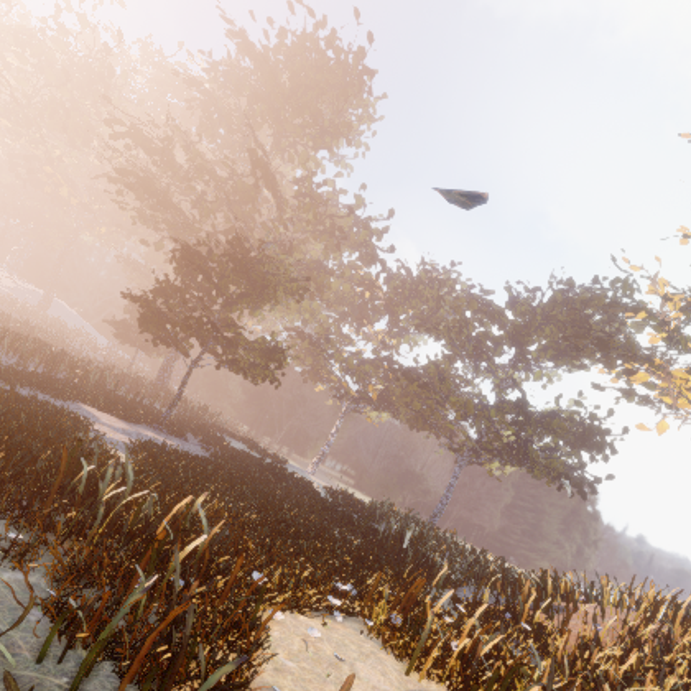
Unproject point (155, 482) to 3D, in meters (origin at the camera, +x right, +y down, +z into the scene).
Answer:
(-4.09, 3.01, 11.04)

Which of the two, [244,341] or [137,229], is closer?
[244,341]

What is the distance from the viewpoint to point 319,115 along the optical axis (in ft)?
122

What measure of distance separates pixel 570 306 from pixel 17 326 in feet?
123

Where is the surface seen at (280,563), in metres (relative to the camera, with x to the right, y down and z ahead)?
(-1.20, 4.05, 9.25)

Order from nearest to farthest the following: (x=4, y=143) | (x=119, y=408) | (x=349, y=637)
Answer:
(x=349, y=637), (x=119, y=408), (x=4, y=143)

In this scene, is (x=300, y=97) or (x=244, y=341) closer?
(x=244, y=341)

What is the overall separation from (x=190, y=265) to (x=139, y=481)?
39.7ft

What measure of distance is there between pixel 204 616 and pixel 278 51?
38.8m

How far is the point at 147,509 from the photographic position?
308 inches

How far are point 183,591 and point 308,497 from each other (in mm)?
13577

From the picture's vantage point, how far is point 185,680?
4.55 metres

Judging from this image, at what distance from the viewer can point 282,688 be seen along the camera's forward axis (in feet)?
17.7

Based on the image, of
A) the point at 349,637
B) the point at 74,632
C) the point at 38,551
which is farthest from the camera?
the point at 349,637

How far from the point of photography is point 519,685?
839 centimetres

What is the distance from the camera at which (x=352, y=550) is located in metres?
12.8

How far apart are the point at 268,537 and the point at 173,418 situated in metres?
17.4

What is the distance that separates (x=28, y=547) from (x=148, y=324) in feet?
55.5

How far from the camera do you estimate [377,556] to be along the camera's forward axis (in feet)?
45.8

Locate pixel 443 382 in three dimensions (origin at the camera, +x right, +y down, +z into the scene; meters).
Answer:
(5.97, 2.46, 32.07)

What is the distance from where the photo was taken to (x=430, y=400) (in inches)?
1349

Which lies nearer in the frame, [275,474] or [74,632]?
[74,632]

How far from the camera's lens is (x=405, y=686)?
6816mm
